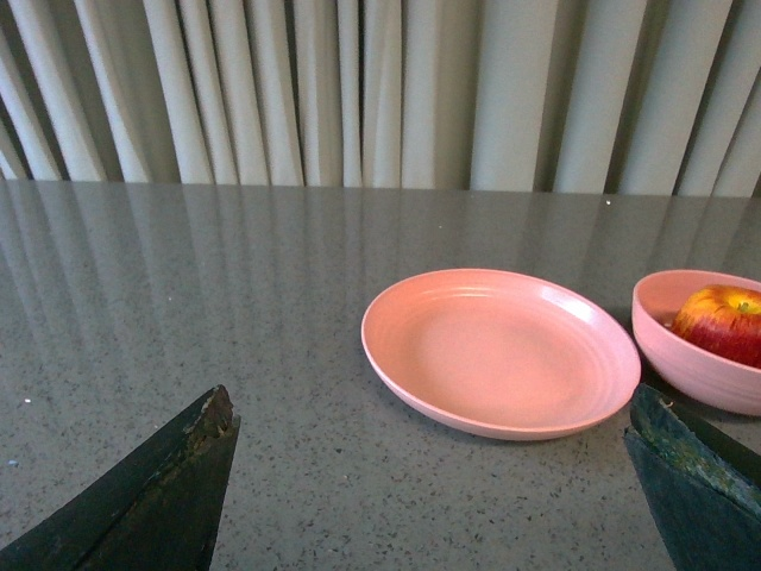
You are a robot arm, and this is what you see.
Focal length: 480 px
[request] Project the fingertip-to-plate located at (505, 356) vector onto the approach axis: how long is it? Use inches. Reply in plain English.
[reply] Estimated 8.2 inches.
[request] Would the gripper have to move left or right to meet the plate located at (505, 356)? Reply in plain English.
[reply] The answer is right.
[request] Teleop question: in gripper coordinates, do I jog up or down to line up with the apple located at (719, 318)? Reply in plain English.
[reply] Move down.
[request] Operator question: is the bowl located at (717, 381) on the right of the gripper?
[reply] yes
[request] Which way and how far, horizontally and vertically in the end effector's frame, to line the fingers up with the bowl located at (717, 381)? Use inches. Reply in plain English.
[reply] Shift 7.6 inches right and 4.6 inches down.
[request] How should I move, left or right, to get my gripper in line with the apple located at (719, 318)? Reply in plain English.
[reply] From what I can see, right.
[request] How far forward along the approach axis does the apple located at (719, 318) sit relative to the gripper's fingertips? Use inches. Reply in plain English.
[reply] 7.1 inches from the fingertips.
